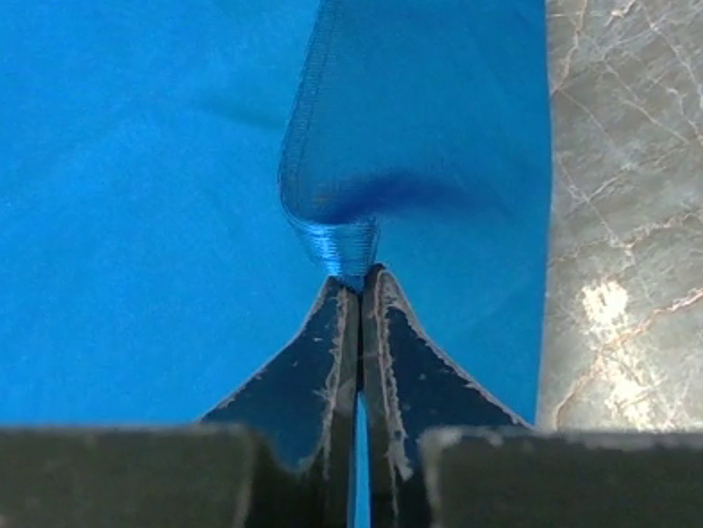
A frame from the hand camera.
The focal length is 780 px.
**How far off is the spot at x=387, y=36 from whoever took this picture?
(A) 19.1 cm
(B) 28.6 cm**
(B)

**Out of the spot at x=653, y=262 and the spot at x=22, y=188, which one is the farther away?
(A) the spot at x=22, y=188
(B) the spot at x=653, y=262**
(A)

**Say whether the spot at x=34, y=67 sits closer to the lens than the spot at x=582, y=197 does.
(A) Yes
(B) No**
(B)

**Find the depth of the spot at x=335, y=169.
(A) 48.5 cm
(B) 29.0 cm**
(B)

